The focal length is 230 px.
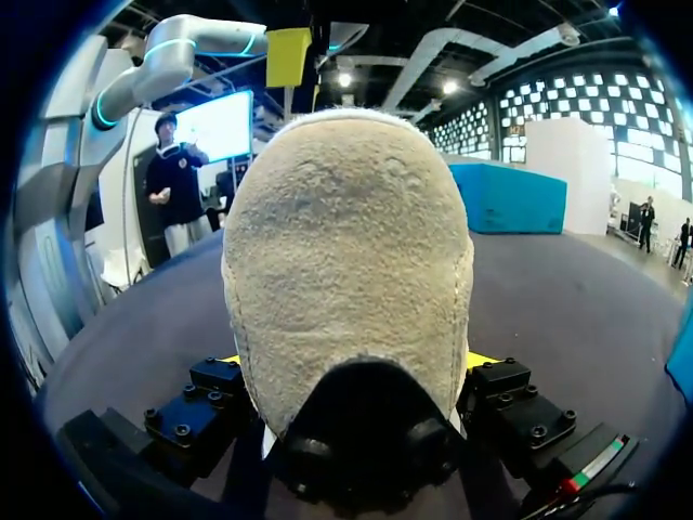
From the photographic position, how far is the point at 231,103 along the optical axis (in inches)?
56.77

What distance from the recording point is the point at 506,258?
283 mm

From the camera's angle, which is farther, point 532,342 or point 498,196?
point 498,196

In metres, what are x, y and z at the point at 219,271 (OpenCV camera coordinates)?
(-0.203, 0.008, 0.279)

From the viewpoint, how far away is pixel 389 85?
5.030m

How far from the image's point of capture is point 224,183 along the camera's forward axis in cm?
336.4

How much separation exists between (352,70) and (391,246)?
687.5cm

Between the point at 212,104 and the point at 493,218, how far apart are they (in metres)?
2.420

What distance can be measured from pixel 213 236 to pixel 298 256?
0.584 meters

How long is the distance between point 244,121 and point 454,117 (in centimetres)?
699.5

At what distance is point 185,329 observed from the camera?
15.4cm

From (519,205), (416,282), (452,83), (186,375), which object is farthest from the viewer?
(452,83)

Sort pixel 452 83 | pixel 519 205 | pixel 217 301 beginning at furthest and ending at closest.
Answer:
pixel 452 83, pixel 519 205, pixel 217 301

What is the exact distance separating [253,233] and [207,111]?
8.087 ft

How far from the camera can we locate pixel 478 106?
5.054 m

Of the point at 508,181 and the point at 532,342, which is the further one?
the point at 508,181

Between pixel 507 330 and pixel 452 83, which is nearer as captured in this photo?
pixel 507 330

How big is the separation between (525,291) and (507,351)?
104 mm

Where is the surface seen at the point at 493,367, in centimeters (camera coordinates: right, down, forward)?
(5.0, 3.9, 7.0)

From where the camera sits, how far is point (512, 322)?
0.154 metres

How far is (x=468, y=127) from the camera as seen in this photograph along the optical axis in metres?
5.660

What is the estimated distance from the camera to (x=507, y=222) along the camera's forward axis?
0.397 metres

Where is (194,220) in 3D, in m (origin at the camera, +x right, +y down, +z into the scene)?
(-1.296, -0.353, 1.395)
